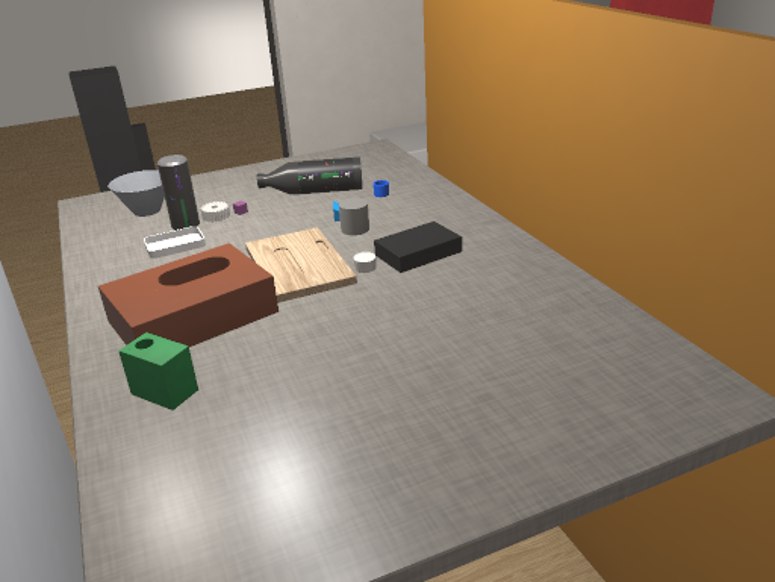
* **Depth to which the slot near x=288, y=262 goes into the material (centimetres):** 0.3
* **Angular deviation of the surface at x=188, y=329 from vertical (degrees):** 0
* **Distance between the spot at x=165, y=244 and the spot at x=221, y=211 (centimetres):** 13.3
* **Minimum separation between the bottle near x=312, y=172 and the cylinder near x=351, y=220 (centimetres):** 14.0
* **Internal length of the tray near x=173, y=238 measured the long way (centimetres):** 9.5
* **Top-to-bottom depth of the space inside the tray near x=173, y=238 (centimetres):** 1.3
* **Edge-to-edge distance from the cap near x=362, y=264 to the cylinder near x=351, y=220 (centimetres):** 10.9
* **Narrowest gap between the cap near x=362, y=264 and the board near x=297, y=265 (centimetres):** 1.2
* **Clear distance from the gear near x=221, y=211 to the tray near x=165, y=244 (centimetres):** 5.1
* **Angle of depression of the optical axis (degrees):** 30
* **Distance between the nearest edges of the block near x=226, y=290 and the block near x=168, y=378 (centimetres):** 3.4
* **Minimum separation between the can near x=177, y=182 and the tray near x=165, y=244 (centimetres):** 1.4
